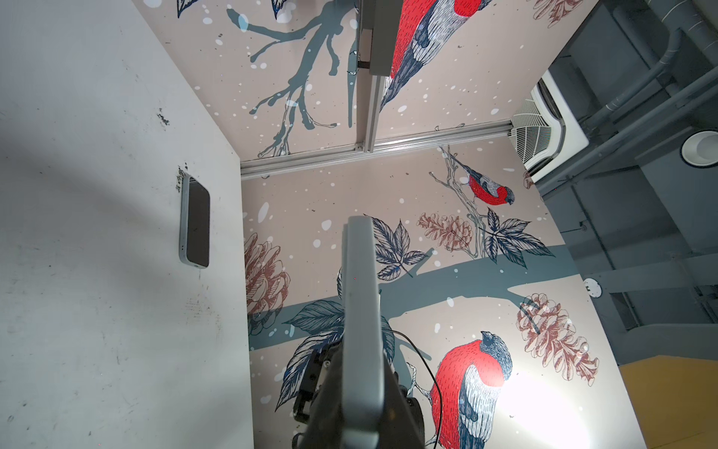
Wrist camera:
Q: The spot at (376, 25) is how far from the spot at (380, 421)? Give it in millimeters.
A: 419 mm
Q: The spot at (175, 157) is how far from the spot at (123, 143)? Give it in millimeters.
A: 114 mm
Q: The spot at (201, 272) is how far from the spot at (320, 358)? Give it in millimeters.
A: 304 mm
Q: What is the depth value of the spot at (376, 25)? Give it in millimeters.
A: 354 mm
Q: What distance is the spot at (123, 143) from the camera at? Give it in millimeters.
A: 323 mm
